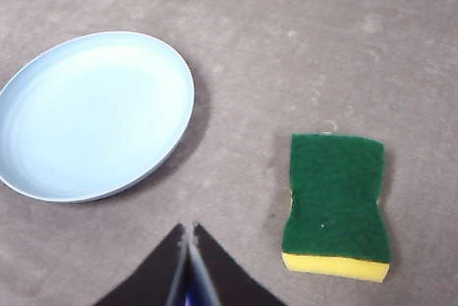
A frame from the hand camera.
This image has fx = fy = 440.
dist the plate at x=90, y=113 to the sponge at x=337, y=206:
0.247 metres
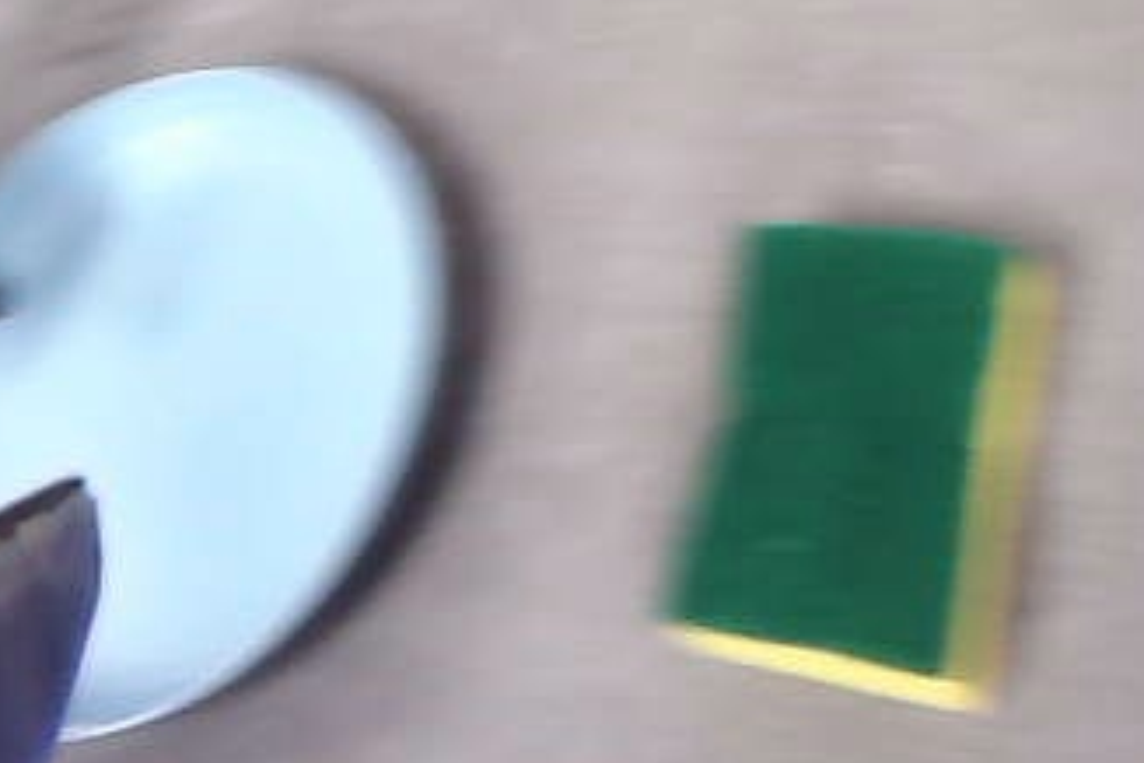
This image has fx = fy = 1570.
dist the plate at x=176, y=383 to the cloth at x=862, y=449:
0.225 metres
